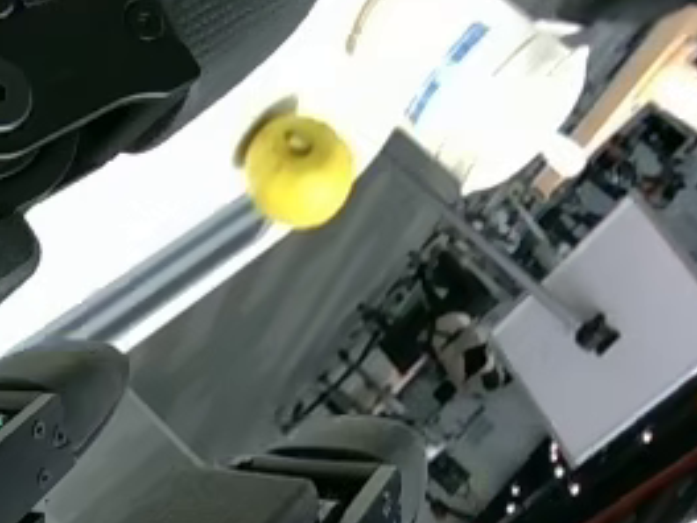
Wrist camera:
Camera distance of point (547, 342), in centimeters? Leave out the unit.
172.7
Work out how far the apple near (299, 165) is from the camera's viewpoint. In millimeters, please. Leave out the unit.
518
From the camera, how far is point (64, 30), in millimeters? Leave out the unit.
87
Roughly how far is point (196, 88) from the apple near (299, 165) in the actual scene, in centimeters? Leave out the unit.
42.2
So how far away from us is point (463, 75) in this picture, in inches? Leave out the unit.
20.1
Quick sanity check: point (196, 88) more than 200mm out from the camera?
no
